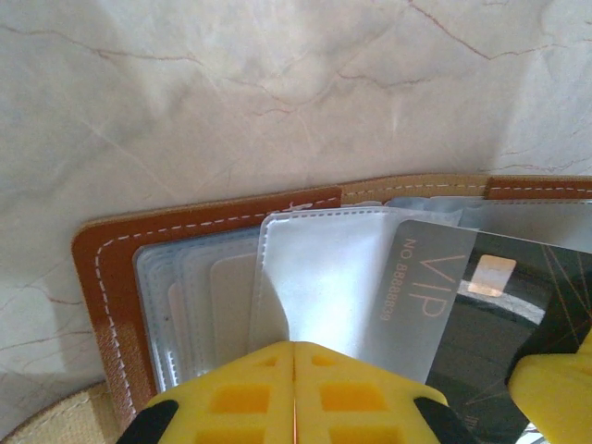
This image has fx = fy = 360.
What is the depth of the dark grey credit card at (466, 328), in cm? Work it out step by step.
Real span ≈ 4.7 cm
Edges: (374, 303), (550, 352)
Span in pixels = √((550 − 374)² + (352 − 303)²) = 183 px
Depth = focal length × real span / span in pixels = 360 × 4.7 / 183 = 9.2 cm
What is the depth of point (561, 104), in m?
0.112
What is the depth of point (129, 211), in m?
0.071
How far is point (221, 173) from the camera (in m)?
0.075
